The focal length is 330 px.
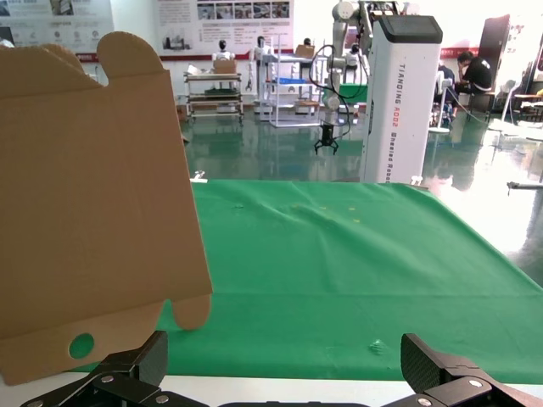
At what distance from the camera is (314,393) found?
28.7cm

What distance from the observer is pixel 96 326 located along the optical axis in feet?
1.039

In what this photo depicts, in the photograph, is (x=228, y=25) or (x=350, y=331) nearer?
(x=350, y=331)

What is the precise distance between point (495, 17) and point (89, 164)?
6.118m

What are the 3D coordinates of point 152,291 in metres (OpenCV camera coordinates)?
(-0.114, 0.081, 0.311)

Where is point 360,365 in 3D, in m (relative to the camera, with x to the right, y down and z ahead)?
(0.084, 0.155, 0.319)

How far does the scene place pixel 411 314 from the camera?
39.2cm

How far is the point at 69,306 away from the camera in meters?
0.292

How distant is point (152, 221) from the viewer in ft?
0.951

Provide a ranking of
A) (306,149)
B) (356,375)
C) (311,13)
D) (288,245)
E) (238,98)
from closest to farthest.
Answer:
1. (356,375)
2. (288,245)
3. (306,149)
4. (238,98)
5. (311,13)

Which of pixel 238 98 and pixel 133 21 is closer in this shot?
pixel 238 98

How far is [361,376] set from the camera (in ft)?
1.005

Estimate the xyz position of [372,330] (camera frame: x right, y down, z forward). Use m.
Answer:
(0.109, 0.138, 0.365)

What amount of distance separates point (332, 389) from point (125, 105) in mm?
293

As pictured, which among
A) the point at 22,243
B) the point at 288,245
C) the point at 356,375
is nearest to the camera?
the point at 22,243

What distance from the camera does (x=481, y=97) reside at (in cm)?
514.9

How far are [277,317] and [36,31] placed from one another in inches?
301.27

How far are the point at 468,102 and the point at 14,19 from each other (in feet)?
25.804

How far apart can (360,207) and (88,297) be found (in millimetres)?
547

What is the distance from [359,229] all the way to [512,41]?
5.641 metres

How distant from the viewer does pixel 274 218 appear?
641 mm

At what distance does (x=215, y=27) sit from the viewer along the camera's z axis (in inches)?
229.41

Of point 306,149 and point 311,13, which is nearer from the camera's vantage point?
point 306,149
